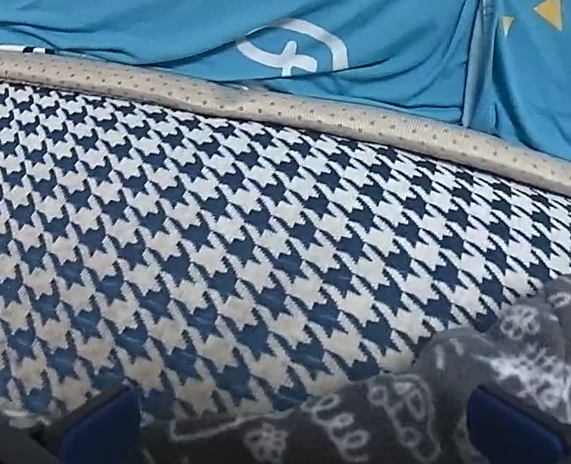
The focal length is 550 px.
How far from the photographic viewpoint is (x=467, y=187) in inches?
12.12

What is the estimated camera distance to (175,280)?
250mm

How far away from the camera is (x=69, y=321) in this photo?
23.2 centimetres

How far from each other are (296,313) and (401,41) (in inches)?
7.39

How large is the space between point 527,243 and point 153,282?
19.5cm

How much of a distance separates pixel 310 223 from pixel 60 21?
0.872 feet

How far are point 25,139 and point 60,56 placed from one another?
0.304 feet

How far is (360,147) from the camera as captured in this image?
0.330 metres

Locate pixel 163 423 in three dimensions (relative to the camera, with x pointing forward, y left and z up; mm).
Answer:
(187, 45, -69)

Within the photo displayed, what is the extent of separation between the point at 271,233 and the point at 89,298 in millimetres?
94

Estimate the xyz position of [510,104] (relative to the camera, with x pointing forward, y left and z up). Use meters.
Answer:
(0.318, -0.140, 0.082)

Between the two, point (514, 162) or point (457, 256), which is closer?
point (457, 256)

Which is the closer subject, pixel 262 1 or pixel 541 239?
pixel 541 239

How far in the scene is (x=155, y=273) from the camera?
9.92 inches

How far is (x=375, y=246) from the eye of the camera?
0.270 metres

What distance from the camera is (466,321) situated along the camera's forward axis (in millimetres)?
240

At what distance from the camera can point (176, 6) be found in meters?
0.350

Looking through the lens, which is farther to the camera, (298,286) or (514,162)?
(514,162)

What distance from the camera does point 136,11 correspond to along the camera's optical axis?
0.359 meters

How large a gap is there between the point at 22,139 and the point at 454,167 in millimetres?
272

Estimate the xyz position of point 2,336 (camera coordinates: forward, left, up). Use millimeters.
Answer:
(224, 130, -46)

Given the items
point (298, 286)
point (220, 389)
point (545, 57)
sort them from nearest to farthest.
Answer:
point (220, 389), point (298, 286), point (545, 57)

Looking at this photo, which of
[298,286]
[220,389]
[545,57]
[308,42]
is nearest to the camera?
[220,389]
